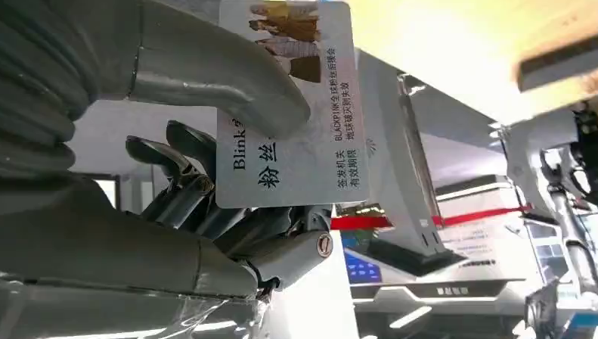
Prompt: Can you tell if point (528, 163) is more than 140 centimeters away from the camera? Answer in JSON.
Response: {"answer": true}

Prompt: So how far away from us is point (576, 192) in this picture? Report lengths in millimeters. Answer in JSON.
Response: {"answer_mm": 1766}

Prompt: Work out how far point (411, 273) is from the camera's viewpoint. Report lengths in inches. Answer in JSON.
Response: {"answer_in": 44}

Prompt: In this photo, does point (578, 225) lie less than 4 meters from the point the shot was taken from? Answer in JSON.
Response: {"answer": true}

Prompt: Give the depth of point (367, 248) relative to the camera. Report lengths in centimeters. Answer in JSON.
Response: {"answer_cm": 130}

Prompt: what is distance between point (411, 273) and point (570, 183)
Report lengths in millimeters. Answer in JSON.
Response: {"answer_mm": 1341}

